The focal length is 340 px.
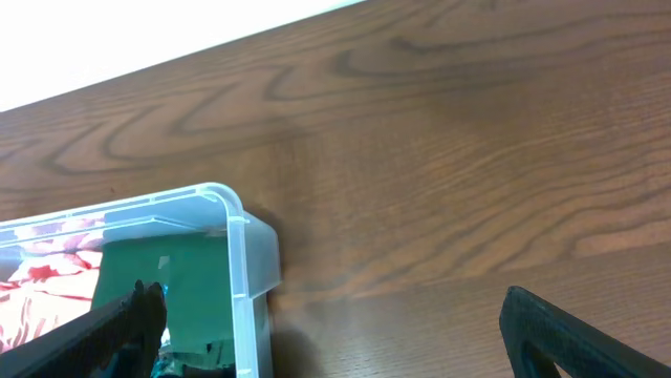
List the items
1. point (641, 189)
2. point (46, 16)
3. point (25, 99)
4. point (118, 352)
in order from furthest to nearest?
point (25, 99)
point (46, 16)
point (641, 189)
point (118, 352)

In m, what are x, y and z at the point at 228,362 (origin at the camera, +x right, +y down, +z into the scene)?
(-0.100, 0.167, 0.322)

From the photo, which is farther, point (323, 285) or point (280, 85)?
point (280, 85)

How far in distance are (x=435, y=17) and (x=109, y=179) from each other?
468 mm

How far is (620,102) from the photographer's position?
348 mm

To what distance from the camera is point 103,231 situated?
33.1cm

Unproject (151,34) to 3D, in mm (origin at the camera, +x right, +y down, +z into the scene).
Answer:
(-226, -191, 421)

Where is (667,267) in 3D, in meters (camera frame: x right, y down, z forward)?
(0.307, 0.073, 0.310)

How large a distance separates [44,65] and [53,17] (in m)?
0.098

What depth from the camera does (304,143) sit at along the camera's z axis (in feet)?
1.338

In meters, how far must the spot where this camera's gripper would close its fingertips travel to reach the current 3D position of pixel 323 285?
0.283

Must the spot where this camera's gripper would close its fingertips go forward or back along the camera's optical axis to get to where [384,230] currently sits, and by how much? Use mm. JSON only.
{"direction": "forward", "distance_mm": 273}

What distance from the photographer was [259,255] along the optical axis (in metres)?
0.310

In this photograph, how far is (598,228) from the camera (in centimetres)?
32.8

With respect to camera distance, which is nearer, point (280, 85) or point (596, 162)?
point (596, 162)

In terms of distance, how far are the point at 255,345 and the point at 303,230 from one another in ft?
0.488

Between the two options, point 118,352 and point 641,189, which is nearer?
point 118,352

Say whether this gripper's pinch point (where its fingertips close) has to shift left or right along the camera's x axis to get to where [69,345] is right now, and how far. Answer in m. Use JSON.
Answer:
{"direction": "left", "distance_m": 0.048}

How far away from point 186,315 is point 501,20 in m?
0.471

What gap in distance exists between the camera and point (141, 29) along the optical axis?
0.410 meters

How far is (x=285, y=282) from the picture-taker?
37.6cm

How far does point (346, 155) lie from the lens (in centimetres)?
39.4

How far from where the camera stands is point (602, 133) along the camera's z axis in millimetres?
345

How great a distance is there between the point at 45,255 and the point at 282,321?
0.953ft

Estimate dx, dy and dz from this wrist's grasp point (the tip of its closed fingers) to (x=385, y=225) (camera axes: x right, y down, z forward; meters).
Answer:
(0.057, 0.006, 0.274)

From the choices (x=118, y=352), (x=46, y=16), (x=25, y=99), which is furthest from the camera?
(x=25, y=99)
